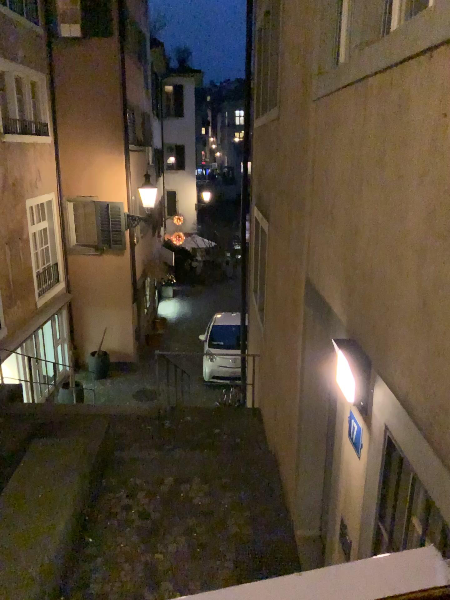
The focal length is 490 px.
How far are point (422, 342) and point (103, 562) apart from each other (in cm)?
343

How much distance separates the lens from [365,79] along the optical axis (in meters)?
2.15

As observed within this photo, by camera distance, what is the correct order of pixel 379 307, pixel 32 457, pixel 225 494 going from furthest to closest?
pixel 225 494
pixel 32 457
pixel 379 307

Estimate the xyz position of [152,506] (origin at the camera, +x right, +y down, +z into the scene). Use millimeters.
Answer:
(-660, 1961, 4559)

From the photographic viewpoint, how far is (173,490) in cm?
480

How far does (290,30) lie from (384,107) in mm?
2312

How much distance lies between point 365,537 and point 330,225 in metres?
1.62

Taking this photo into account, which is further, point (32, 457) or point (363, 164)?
point (32, 457)

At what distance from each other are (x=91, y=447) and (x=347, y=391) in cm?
318

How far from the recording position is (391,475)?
198 centimetres

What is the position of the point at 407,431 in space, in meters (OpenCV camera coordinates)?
(0.63, 0.47, 1.69)

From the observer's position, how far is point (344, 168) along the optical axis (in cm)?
256

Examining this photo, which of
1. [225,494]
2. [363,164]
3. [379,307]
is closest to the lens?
[379,307]

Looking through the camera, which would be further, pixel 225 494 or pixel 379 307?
pixel 225 494

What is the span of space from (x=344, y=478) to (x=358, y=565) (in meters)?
2.10

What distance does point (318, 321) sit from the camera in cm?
325

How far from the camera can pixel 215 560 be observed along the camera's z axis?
3955mm

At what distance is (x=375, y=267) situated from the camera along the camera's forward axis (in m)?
2.04

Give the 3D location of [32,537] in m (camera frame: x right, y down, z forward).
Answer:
(-1.30, 1.65, 3.36)

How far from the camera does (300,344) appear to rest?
3826 millimetres

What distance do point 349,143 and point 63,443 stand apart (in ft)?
11.9

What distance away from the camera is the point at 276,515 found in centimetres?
444
